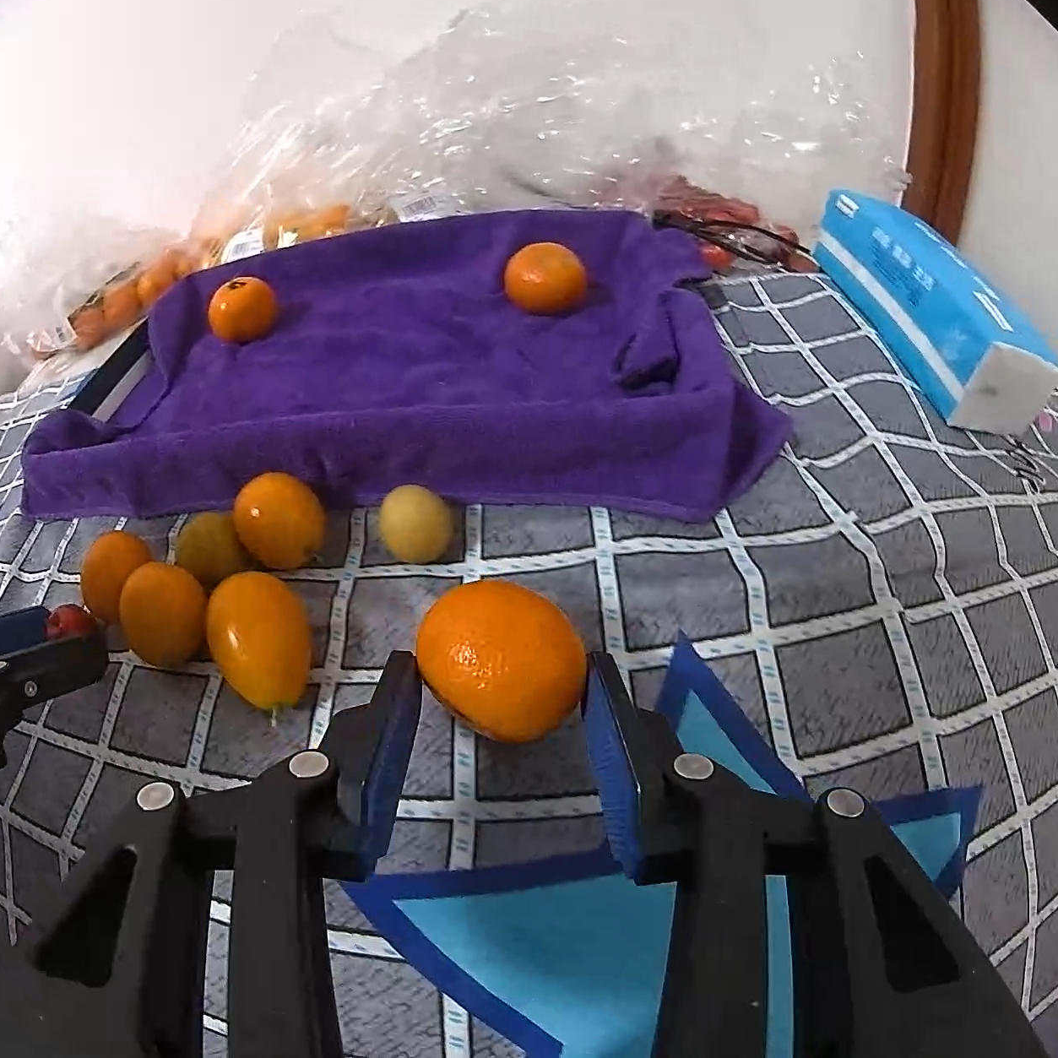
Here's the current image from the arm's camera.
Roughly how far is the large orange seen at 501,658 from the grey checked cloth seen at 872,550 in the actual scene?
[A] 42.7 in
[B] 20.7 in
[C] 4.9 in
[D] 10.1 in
[C] 4.9 in

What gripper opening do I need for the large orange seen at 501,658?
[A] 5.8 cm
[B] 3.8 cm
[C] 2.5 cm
[B] 3.8 cm

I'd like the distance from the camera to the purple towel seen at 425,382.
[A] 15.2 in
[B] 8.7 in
[B] 8.7 in

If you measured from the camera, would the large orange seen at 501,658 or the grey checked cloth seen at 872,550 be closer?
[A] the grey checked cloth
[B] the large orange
[B] the large orange

